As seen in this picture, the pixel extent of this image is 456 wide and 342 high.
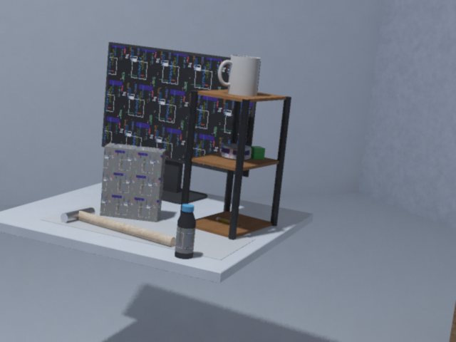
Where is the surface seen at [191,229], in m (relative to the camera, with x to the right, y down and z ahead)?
(-0.090, 0.143, 1.963)

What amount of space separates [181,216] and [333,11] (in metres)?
4.299

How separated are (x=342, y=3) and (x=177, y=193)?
3756 millimetres

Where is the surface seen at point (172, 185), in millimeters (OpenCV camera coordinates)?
(-181, 48, 2633)

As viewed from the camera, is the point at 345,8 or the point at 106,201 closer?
the point at 106,201

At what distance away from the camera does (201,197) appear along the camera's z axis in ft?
8.577

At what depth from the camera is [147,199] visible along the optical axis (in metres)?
2.269

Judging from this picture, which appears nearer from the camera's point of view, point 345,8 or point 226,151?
point 226,151

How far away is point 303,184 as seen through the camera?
617.1 centimetres

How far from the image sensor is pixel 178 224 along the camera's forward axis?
1.967 m

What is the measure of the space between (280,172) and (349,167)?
4.111m

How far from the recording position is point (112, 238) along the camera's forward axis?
2090 millimetres

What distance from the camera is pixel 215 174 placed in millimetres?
5756

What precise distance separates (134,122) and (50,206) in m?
0.465

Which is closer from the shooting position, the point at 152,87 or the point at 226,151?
the point at 226,151

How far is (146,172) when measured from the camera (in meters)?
2.255

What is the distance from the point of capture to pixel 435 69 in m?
5.714
